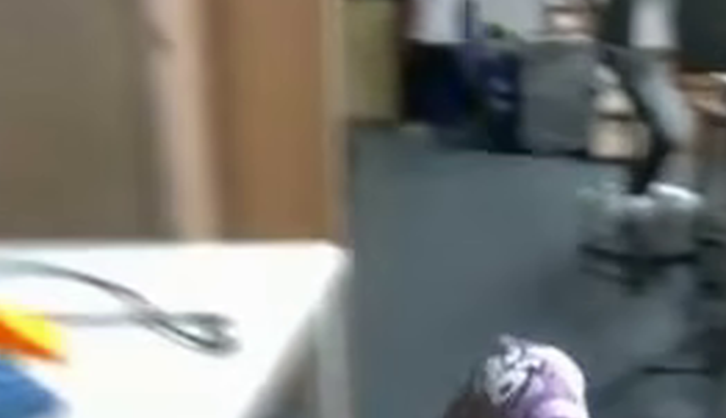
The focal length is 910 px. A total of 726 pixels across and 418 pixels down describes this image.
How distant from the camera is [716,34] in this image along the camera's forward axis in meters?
2.15

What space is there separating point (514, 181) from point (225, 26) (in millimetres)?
3432

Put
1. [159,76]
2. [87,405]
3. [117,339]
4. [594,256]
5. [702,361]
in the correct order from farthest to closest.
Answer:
[594,256] → [702,361] → [159,76] → [117,339] → [87,405]

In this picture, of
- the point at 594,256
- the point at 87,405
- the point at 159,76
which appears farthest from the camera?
the point at 594,256

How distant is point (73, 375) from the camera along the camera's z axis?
2.882ft

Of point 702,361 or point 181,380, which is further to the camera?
point 702,361

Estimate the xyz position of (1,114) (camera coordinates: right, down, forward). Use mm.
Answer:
(-735, -189, 2081)

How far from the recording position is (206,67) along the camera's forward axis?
2296 millimetres

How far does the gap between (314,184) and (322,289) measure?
106.8 cm

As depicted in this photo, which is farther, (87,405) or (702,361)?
(702,361)

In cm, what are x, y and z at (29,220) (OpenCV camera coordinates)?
(-70.3, 3.0, 212.4)

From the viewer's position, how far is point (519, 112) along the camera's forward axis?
6.47 metres

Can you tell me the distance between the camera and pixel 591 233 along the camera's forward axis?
4.04 metres

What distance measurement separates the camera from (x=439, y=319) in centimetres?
326.1

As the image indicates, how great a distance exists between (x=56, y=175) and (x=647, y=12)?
1995 mm

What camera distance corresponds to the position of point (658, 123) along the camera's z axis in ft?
12.20

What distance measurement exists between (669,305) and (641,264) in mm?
438

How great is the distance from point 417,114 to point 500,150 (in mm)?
914

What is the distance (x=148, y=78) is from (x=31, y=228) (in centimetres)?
46.0

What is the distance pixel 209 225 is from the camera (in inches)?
89.77

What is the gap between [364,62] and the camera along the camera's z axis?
7.47m

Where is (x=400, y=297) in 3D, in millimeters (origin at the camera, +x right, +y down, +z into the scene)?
(151, 342, 3535)

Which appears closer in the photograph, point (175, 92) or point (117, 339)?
point (117, 339)
